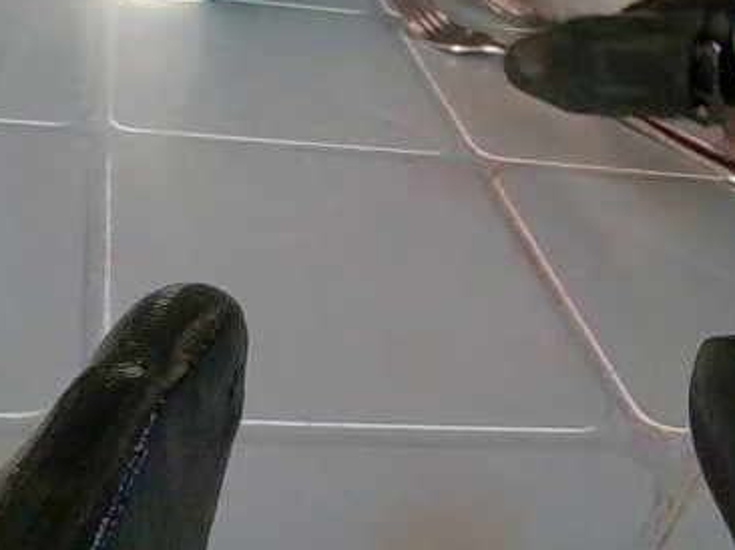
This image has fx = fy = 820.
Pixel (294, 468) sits 148 mm from the camera.
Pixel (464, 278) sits 199 mm from the camera.
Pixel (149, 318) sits 89 mm from the camera.
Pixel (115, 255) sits 191 mm from the camera.
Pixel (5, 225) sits 196 mm from the camera.
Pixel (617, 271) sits 207 mm from the camera.
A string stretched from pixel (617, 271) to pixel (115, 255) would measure 124 mm.
